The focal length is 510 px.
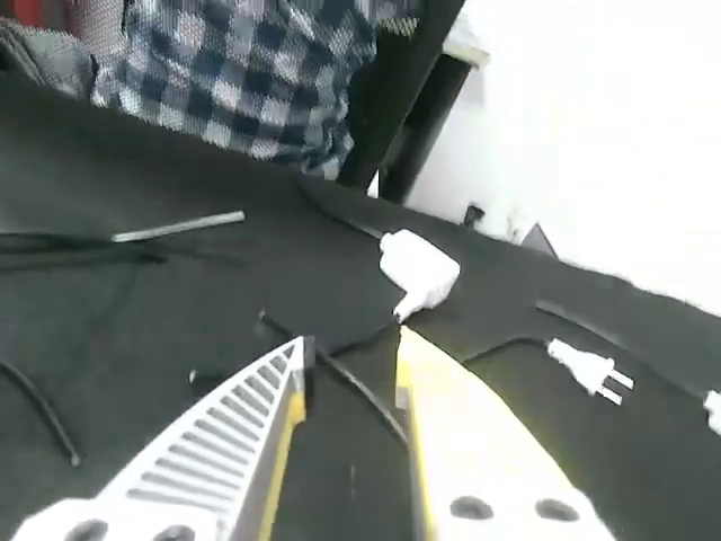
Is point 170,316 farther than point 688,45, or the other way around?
point 688,45

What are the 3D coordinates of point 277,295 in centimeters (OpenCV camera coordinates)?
(-4.1, 1.8, 28.9)

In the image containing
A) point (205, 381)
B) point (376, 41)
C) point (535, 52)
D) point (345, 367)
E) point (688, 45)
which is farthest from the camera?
point (535, 52)

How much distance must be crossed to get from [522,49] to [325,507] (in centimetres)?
159.0

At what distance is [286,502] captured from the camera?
197 mm

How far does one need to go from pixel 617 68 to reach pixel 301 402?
1404mm

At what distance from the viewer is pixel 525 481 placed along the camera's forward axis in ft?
0.265

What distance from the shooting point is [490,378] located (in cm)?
29.4

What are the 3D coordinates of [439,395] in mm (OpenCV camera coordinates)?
(19, 27, 107)

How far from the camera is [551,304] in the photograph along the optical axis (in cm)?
38.0

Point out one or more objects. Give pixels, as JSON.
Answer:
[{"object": "black cord", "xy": [365, 390]}]

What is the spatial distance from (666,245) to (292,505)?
1.037 meters

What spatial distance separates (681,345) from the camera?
0.396m

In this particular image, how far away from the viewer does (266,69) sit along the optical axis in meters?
0.442

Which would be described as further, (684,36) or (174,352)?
(684,36)

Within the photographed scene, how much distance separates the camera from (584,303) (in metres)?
0.399

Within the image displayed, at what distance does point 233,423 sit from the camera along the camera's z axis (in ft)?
0.323
